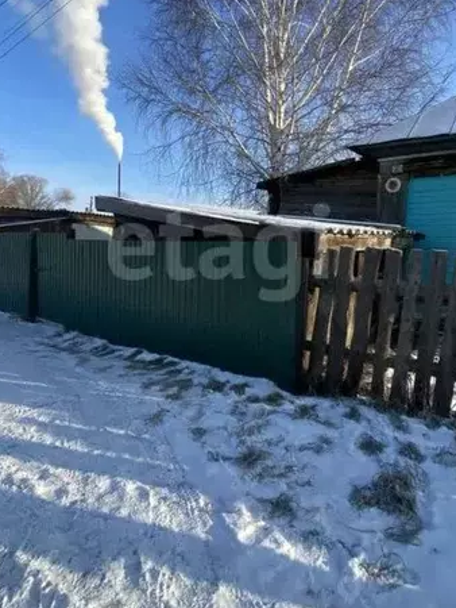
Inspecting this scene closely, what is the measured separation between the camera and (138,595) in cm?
221

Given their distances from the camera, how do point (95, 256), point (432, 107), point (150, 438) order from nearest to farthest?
1. point (150, 438)
2. point (95, 256)
3. point (432, 107)

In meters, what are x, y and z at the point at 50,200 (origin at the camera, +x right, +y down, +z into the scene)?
(-18.69, -10.96, 48.08)

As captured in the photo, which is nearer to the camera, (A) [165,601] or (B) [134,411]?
(A) [165,601]

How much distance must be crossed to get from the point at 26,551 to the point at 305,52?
14.0 metres

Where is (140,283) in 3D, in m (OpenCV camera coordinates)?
(-1.23, -0.32, 6.59)

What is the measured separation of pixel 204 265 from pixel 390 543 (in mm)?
3675

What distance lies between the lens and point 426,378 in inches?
156

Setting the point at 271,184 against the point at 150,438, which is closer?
the point at 150,438

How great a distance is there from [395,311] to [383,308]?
11 centimetres

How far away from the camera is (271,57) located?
1267cm

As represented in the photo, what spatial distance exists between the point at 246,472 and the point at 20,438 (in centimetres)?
177

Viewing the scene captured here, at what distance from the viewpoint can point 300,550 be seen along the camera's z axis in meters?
2.53

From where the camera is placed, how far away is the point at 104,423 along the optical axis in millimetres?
4033

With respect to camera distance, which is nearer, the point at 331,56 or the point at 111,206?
the point at 111,206

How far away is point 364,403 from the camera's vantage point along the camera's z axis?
4.21 m

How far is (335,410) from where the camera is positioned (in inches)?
162

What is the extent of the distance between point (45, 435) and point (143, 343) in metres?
2.93

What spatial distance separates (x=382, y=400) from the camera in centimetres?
420

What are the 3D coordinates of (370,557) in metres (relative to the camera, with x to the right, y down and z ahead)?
(0.70, 1.23, 2.48)

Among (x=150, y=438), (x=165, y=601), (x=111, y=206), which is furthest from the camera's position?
(x=111, y=206)

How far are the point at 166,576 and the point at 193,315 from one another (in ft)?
12.1

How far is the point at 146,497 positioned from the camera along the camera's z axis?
296 cm
